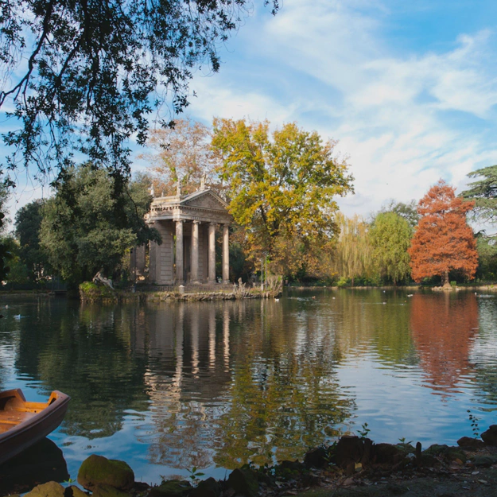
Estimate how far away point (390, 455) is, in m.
6.20
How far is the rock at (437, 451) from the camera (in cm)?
653.5
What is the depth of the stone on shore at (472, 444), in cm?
695.3
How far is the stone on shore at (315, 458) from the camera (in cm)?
634.4
